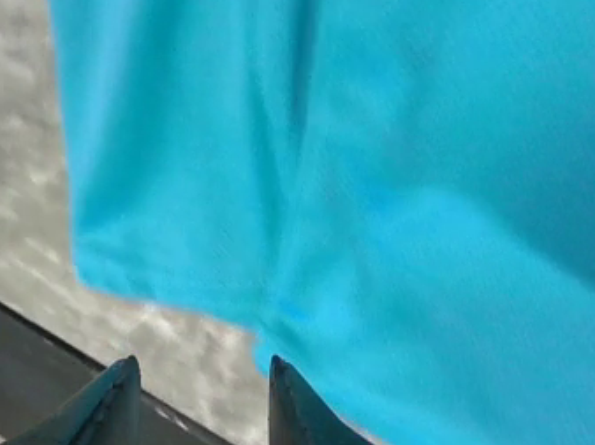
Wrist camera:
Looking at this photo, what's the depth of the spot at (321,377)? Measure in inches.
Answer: 8.6 inches.
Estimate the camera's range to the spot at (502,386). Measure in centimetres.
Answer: 19.4 centimetres.
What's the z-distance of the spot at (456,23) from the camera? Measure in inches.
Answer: 6.5 inches.
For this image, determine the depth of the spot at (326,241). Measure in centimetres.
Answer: 20.4 centimetres.
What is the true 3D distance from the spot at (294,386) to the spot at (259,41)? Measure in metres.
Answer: 0.103 metres.
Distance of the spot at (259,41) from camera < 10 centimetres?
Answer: No.
